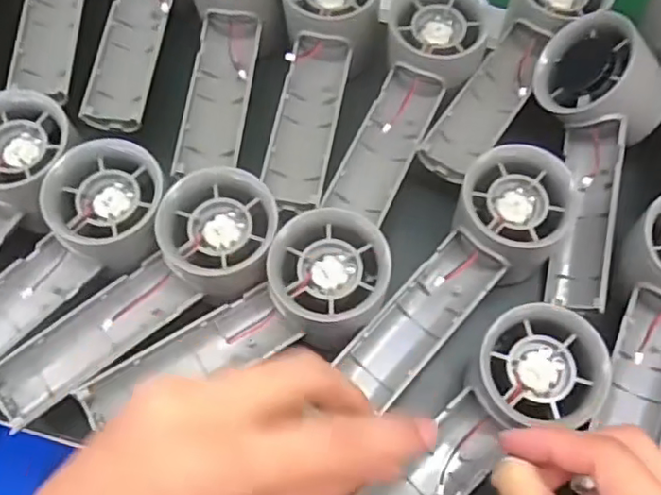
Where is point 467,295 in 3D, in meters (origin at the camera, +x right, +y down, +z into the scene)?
(0.072, 0.025, 0.310)

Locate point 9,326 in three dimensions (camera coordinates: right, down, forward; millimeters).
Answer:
(-160, 40, 313)

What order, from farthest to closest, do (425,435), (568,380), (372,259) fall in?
1. (372,259)
2. (568,380)
3. (425,435)

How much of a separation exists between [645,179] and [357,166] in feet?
0.532

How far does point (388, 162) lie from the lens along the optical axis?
1.144 feet

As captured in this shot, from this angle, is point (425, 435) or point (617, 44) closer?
point (425, 435)

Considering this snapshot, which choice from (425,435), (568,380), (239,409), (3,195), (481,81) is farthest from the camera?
(481,81)

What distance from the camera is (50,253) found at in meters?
0.320

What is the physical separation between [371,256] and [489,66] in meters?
0.148

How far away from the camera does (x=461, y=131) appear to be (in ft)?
1.142

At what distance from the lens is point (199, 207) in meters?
0.307

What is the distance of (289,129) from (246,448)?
0.722 ft

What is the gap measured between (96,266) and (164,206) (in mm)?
50

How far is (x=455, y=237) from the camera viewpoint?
12.49 inches

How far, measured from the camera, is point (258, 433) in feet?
0.592

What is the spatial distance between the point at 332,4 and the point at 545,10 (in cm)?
12.2

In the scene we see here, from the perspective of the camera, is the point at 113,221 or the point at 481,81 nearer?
the point at 113,221

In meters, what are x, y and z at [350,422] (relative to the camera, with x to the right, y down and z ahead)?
(0.007, 0.057, 0.194)

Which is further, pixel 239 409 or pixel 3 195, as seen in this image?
pixel 3 195

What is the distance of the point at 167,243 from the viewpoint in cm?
29.4

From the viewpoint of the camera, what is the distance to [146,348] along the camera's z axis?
29.6 centimetres

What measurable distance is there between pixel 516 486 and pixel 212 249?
6.89 inches

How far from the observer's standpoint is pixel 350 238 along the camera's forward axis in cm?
29.9
